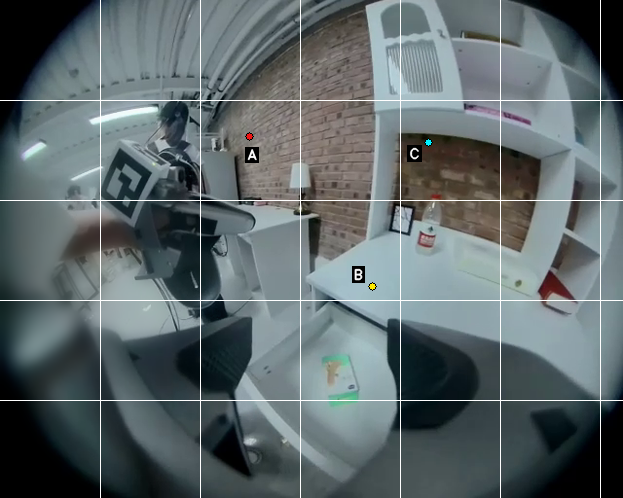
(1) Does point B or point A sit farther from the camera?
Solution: point A
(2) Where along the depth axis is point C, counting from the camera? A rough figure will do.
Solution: 52cm
